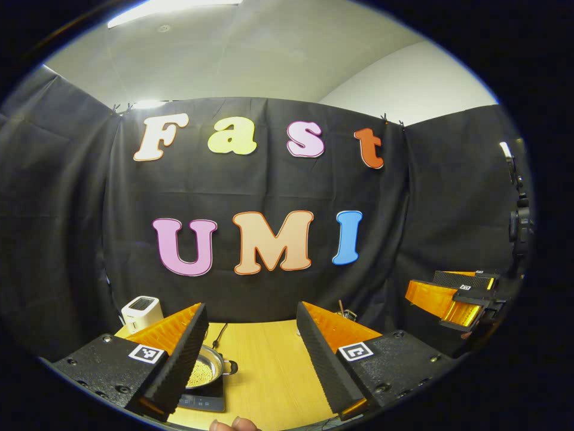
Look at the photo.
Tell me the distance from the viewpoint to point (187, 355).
69 mm.
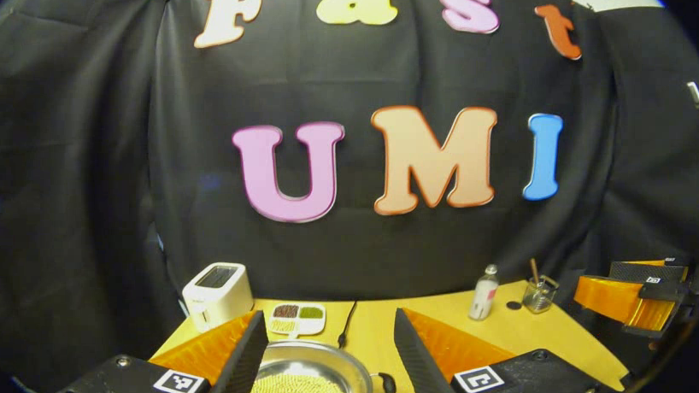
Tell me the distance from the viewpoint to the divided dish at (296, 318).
673 mm.
